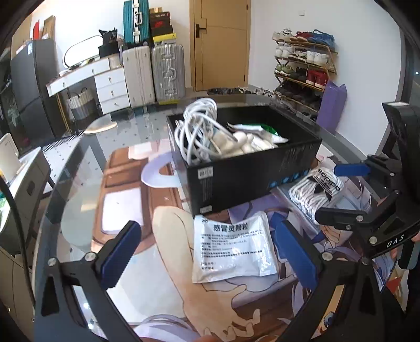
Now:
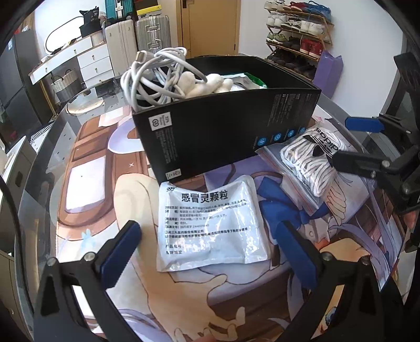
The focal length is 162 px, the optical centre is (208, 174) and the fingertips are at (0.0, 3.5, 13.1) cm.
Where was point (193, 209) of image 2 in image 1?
[222, 236]
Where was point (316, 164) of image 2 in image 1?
[317, 199]
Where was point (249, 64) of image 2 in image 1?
[264, 114]
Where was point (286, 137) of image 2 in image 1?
[292, 179]
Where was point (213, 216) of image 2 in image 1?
[236, 241]
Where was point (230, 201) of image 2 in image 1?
[249, 230]
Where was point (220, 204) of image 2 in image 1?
[242, 233]
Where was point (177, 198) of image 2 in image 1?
[210, 228]
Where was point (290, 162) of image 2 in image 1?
[296, 199]
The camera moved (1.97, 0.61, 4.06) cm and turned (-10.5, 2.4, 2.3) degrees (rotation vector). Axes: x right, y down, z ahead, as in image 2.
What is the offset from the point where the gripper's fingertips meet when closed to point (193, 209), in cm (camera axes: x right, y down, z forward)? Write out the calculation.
Match in image 1: (222, 236)
Lens distortion: small
With the camera's turn undone = (222, 236) rotated by (10.5, -2.4, -2.3) degrees = (216, 203)
Parallax in x = 216 - 193 = 23 px
Pixels from centre = 216 - 208 = 8 px
Depth = (focal length * move right - pixels from centre * move ahead) / parallax = (162 * 1.97 - 8 * 4.06) / 23 = (319.14 - 32.48) / 23 = 286.66 / 23 = 12.5 cm
Right of the camera = (x - centre x) * depth / focal length = (193 - 208) * 12.5 / 162 = -1.2 cm
Down from the camera = (y - centre y) * depth / focal length = (209 - 174) * 12.5 / 162 = 2.7 cm
From the fingertips = (right, down, depth) - fingertips = (-1.2, 2.7, 12.5) - (0.0, 3.5, 13.1) = (-1.2, -0.8, -0.6) cm
Between the fingers? yes
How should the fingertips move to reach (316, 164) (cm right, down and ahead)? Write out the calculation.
Match in image 1: (317, 199)
Lens distortion: too large to triangulate
Estimated depth ≈ 13.2 cm
Right of the camera ≈ 10.6 cm
Down from the camera ≈ -1.1 cm
From the fingertips = (right, down, depth) - fingertips = (10.6, -1.1, 13.2) - (0.0, 3.5, 13.1) = (10.6, -4.6, 0.1) cm
Between the fingers? no
